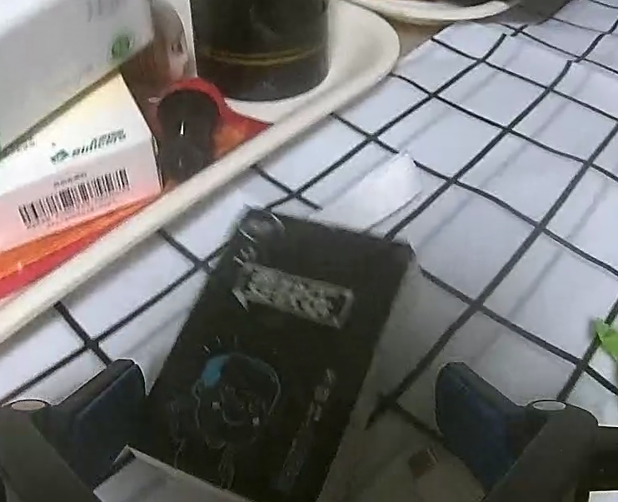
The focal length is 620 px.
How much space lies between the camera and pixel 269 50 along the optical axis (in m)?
0.259

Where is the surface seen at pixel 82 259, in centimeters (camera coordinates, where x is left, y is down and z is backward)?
(7.5, 0.3, -19.6)

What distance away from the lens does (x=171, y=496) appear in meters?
0.148

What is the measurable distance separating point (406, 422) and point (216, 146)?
13.1cm

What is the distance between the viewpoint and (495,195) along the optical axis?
0.228 meters

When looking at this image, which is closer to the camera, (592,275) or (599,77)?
(592,275)

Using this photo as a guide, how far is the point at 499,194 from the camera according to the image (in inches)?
8.98

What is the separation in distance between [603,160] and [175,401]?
20.2 centimetres

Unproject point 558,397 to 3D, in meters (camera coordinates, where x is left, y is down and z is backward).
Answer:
(-0.073, 0.043, -0.167)

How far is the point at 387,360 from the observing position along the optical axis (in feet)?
0.586

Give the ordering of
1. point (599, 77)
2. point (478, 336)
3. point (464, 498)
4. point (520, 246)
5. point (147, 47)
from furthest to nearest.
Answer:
point (599, 77)
point (147, 47)
point (520, 246)
point (478, 336)
point (464, 498)

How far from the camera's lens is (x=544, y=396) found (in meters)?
0.168

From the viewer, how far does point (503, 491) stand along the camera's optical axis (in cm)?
7.5

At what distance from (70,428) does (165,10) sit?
0.204 meters

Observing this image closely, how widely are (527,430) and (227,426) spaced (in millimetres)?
64

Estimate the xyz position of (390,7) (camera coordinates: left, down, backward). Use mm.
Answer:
(-44, -131, -313)

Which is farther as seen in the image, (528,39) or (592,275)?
(528,39)

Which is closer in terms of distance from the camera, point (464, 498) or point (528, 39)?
point (464, 498)

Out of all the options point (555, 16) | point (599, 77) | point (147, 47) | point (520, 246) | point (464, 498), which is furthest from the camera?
point (555, 16)

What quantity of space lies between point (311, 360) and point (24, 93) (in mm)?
130

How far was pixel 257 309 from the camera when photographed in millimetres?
147

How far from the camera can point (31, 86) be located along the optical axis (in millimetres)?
185

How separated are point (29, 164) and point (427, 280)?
5.45 inches
